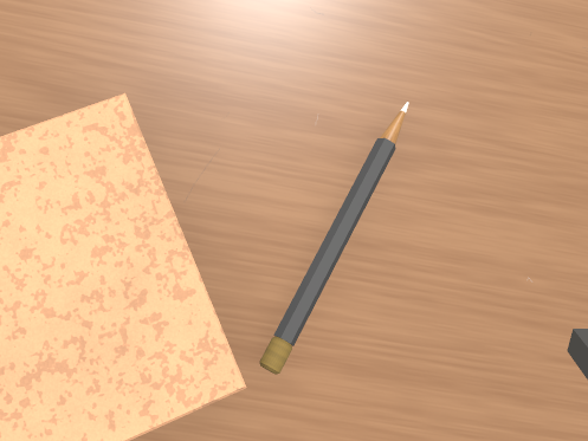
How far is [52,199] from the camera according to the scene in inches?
8.13

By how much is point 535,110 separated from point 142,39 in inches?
6.38

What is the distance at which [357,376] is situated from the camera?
0.247 metres

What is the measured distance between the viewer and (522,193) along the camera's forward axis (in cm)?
27.5

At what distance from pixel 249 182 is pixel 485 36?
0.120m

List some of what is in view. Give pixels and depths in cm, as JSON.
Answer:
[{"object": "pencil", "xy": [331, 247], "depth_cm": 24.5}, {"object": "box", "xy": [23, 304], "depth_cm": 19.9}]

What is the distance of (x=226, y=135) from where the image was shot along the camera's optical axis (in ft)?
0.827

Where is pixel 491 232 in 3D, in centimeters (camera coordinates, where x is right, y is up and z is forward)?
(7.7, -0.5, 26.9)

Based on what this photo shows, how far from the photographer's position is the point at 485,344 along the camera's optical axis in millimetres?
260

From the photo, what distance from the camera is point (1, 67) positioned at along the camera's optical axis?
0.780ft

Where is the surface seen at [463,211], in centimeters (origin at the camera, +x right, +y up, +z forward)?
(6.6, 0.4, 26.8)

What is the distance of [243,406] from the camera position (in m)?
0.236

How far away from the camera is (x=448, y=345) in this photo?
257 mm
